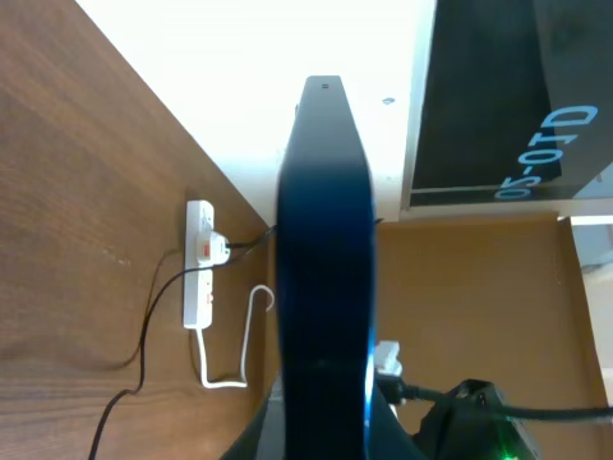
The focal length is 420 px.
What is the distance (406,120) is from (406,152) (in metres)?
0.160

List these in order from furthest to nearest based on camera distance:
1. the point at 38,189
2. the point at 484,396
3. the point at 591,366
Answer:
the point at 591,366 → the point at 38,189 → the point at 484,396

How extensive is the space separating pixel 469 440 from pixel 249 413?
74.1cm

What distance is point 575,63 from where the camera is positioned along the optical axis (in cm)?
55.8

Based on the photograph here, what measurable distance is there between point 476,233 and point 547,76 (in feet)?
1.665

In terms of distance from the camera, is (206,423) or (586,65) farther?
(206,423)

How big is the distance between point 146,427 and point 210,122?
0.444 metres

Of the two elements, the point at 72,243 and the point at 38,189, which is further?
the point at 72,243

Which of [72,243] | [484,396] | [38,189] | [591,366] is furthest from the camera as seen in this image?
[591,366]

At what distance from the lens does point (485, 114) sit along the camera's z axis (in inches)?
26.89

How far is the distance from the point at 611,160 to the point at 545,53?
0.429 meters

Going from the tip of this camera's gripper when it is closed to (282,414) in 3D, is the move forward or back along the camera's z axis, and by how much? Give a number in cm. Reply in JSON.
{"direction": "back", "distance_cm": 3.1}

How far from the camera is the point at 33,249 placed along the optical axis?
382 millimetres

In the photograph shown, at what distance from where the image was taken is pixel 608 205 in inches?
40.04

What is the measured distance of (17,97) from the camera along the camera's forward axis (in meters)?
0.371

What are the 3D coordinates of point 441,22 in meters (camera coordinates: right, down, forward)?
(0.166, -0.255, 0.500)

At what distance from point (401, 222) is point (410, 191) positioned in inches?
4.77

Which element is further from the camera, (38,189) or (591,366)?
(591,366)

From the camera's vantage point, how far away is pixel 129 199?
1.717ft

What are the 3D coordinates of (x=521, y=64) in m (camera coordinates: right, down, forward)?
(0.303, -0.233, 0.565)

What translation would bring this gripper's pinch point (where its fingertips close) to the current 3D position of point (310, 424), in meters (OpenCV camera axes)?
(-0.003, -0.006, -0.036)

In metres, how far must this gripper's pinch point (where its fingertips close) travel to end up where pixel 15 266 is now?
0.366

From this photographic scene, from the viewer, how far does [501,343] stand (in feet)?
3.064

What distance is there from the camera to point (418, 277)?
3.348 feet

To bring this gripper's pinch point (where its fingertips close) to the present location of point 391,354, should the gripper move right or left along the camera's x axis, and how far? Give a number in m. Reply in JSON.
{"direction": "right", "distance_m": 0.045}

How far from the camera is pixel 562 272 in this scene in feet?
3.146

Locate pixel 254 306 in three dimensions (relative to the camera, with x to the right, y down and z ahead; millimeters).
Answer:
(-118, 176, 967)
